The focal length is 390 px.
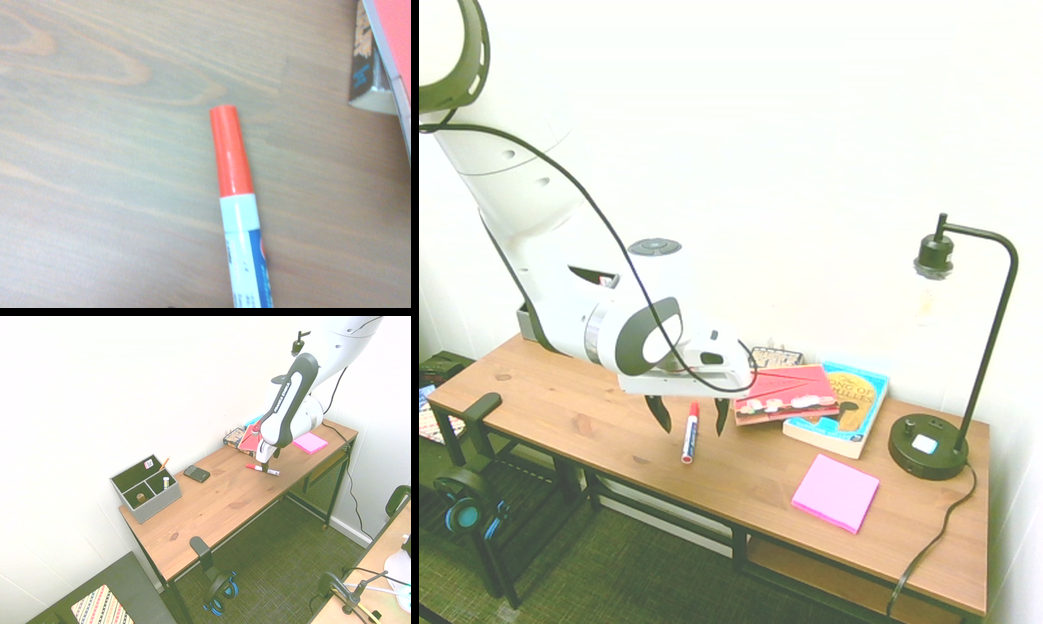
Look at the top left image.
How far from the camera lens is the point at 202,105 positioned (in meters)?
0.191

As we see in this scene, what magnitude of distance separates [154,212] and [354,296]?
0.100 metres

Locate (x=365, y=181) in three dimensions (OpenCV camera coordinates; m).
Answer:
(0.077, 0.015, 0.191)

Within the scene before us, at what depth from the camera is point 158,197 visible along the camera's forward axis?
182 mm

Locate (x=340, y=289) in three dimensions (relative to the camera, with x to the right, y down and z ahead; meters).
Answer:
(0.062, 0.065, 0.182)

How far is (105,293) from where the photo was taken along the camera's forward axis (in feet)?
0.570

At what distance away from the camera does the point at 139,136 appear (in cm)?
18.6

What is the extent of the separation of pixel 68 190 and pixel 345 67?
5.85 inches

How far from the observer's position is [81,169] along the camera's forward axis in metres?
0.181

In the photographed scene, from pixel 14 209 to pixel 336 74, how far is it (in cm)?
16.7

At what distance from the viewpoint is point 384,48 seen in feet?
0.559

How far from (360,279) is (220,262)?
0.217ft

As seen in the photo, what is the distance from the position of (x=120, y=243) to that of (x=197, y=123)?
6.7 centimetres

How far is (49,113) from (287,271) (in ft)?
0.438

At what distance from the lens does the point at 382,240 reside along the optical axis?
0.187 meters

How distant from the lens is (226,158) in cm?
17.5

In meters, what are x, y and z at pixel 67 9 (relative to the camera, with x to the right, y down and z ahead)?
(-0.069, -0.070, 0.194)

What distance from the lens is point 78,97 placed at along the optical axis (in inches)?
7.35
